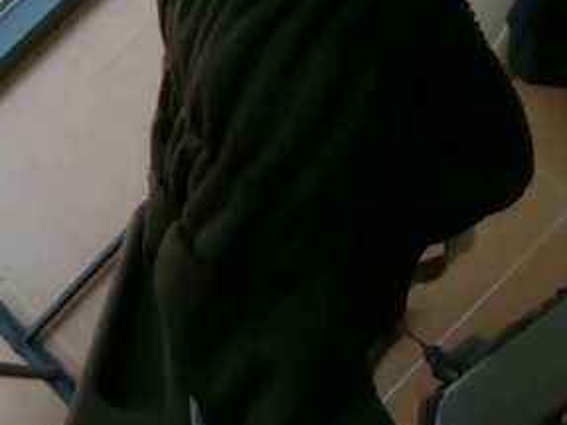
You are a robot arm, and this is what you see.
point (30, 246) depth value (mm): 1154
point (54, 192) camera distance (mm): 1183
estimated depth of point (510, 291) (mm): 1186
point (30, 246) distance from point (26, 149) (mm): 197
